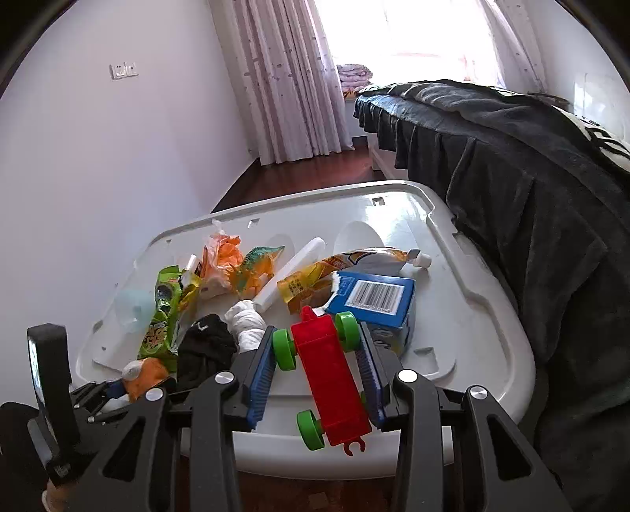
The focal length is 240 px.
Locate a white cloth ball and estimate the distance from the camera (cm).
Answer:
[248, 323], 20.6 cm

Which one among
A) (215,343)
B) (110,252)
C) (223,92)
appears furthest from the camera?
(223,92)

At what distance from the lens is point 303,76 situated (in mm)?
1380

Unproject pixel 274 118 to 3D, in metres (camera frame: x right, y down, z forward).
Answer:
(-0.352, -1.235, 1.624)

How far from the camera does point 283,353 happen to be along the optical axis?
0.10 meters

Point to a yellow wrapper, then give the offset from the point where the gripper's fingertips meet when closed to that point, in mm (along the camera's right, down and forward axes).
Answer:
(315, 280), offset (-4, -31, 84)

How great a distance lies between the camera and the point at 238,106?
5.091 feet

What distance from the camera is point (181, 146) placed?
0.93 m

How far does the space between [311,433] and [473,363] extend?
15.5 centimetres

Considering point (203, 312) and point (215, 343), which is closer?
point (215, 343)

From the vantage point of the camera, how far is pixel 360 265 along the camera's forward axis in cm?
21.5

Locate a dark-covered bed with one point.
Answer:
(512, 158)

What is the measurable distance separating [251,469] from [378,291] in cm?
17.5

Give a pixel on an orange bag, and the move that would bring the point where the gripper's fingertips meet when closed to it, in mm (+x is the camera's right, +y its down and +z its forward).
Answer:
(223,260), offset (-120, -53, 156)

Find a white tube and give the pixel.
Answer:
(287,270)

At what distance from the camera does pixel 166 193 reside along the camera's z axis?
847 mm

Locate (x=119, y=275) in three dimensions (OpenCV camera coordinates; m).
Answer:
(-0.650, 0.004, 0.595)

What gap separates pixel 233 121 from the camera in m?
1.49

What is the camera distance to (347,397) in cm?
9.2

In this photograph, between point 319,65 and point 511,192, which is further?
point 319,65

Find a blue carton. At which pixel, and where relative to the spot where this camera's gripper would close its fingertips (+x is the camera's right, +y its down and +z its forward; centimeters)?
(378, 299), offset (4.2, -1.8, 4.0)

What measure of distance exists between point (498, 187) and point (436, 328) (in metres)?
0.18
